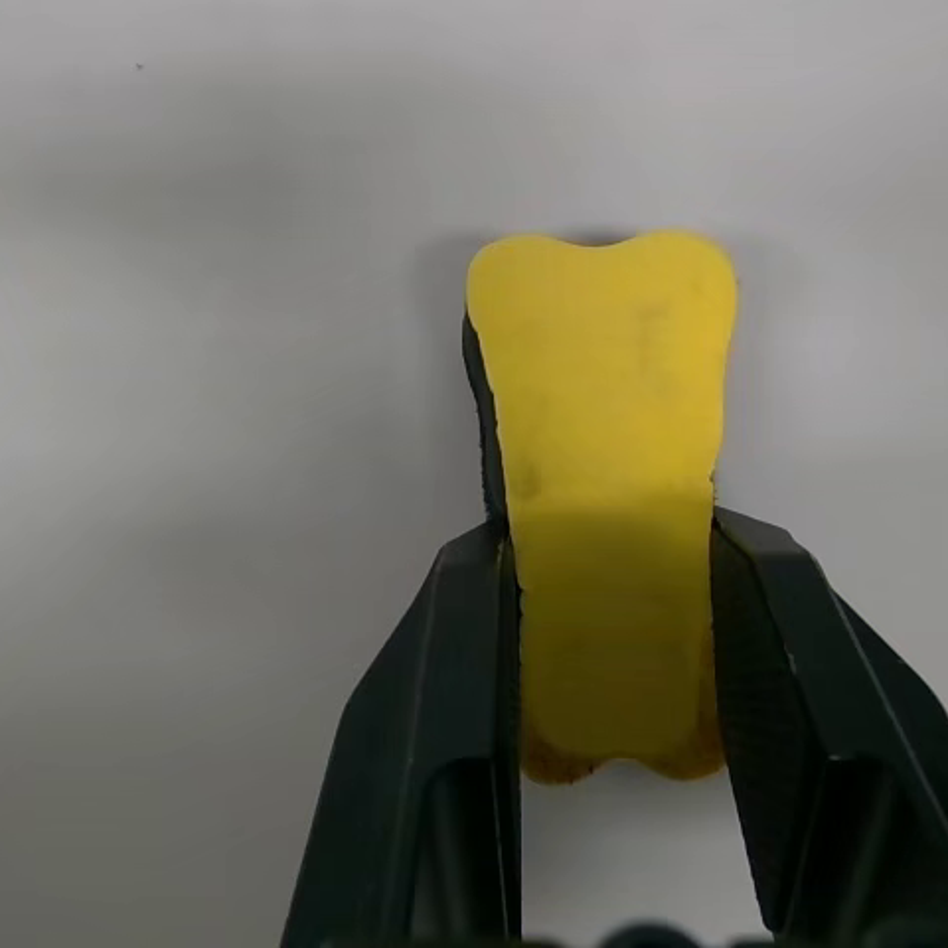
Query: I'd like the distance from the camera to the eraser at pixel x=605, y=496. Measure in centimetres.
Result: 8.8 cm
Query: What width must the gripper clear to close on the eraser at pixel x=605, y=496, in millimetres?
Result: 27 mm
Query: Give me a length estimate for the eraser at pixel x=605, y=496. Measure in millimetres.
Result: 60 mm
